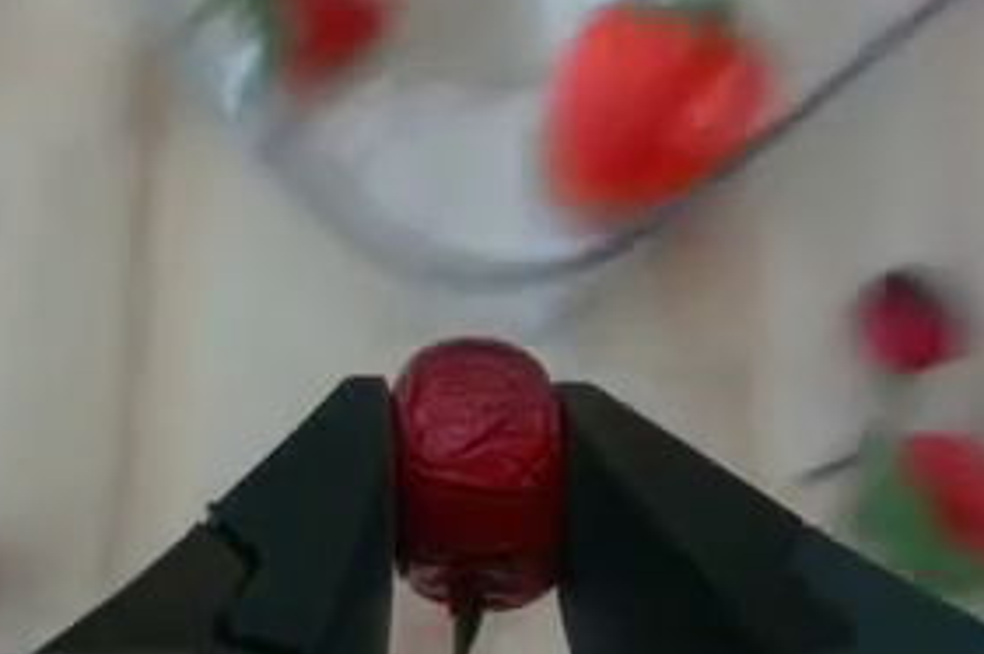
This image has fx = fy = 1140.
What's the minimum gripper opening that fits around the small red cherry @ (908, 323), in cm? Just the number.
2.0
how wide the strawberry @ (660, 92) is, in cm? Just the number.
4.9
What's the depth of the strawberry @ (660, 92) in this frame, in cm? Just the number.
23.4
